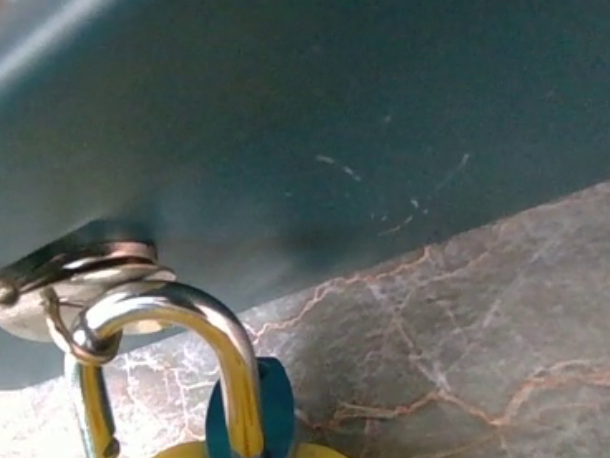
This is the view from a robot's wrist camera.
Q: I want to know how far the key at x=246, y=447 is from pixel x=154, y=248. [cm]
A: Looks like 2.6 cm.
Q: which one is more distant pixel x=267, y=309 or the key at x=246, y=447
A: Pixel x=267, y=309 is further.
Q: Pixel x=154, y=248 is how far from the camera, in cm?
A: Approximately 7.1 cm.
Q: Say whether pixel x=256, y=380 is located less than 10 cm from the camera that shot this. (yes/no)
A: yes
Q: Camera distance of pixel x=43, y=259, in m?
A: That's 0.065 m.
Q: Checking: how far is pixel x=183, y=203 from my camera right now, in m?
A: It's roughly 0.062 m from the lens.
